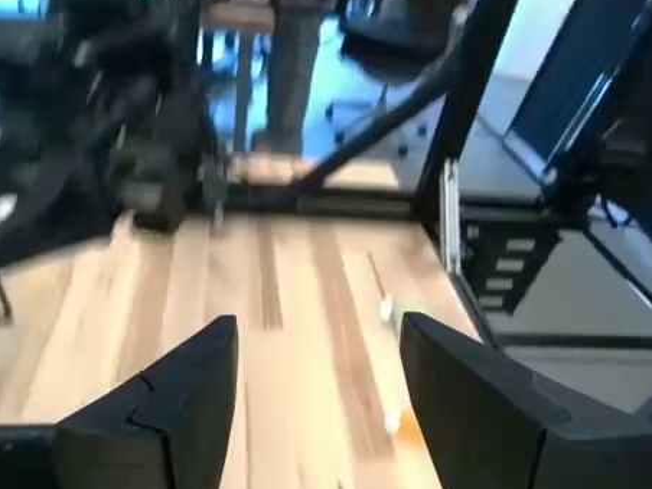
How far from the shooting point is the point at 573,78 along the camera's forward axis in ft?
9.505

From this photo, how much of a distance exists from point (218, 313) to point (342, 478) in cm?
21.7

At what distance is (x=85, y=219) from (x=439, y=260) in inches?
20.23

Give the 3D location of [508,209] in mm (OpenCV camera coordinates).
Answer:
(287, -55, 779)

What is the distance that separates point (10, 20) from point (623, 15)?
10.249 ft

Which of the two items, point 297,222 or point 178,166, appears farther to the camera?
point 297,222

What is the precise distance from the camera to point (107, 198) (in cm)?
24.7

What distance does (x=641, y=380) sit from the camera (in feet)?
5.837

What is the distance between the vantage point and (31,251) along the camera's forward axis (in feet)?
0.742

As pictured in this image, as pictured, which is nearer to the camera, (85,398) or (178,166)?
(178,166)

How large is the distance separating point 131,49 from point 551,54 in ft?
10.947

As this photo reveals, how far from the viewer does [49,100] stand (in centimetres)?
24.7

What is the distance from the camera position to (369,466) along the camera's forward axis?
0.407 metres

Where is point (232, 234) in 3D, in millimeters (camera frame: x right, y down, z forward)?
(-129, -14, 633)

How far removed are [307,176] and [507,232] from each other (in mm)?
335

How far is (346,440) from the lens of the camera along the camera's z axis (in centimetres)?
42.3

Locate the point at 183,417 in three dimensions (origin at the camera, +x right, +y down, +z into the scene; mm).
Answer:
(-20, 24, 63)

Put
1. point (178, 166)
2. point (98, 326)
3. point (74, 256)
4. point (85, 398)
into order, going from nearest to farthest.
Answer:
point (178, 166) → point (85, 398) → point (98, 326) → point (74, 256)

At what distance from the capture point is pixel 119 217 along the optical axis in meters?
0.261

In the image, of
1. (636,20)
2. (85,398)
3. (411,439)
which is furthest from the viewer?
(636,20)

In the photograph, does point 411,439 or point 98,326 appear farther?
point 98,326

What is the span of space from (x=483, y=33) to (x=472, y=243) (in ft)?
1.042

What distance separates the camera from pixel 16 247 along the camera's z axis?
21.7 centimetres
